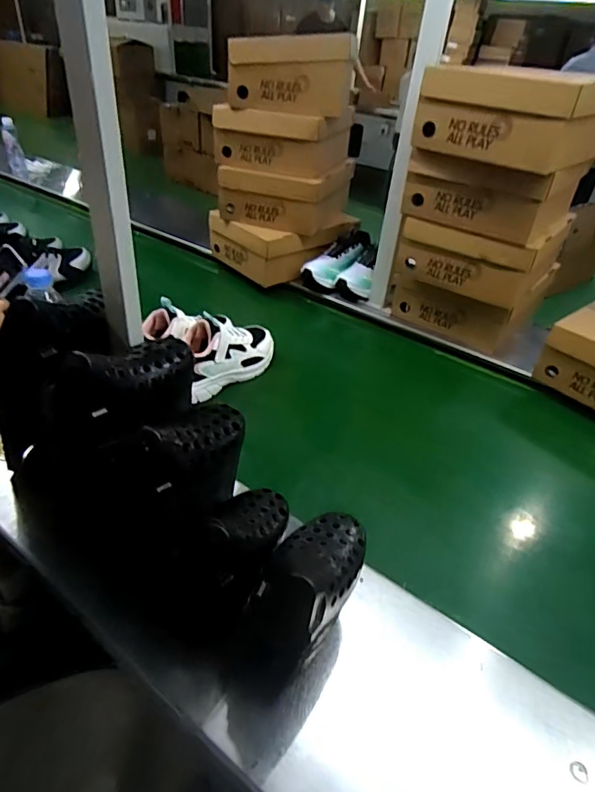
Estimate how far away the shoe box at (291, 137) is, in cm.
113.0
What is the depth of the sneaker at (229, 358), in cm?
86.0
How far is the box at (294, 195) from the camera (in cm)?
118.4
